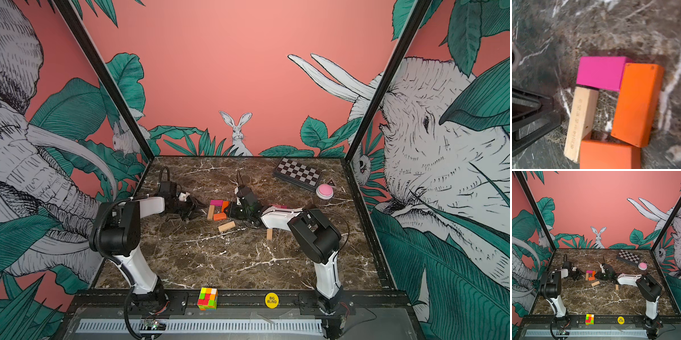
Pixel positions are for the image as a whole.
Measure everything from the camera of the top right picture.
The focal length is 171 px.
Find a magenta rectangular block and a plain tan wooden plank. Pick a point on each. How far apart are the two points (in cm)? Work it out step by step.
Magenta rectangular block: pixel (600, 72), depth ≈ 16.6 cm
Plain tan wooden plank: pixel (581, 123), depth ≈ 17.9 cm
Gap in the image plane ≈ 5.1 cm
Depth gap = 17.9 - 16.6 = 1.3 cm
Distance = sqrt(gap in the image plane^2 + depth gap^2) = sqrt(5.1^2 + 1.3^2) = 5.3 cm
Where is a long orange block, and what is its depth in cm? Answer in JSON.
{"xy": [637, 104], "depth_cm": 13.5}
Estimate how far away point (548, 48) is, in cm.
27.1
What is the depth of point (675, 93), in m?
0.130
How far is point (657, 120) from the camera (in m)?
0.138
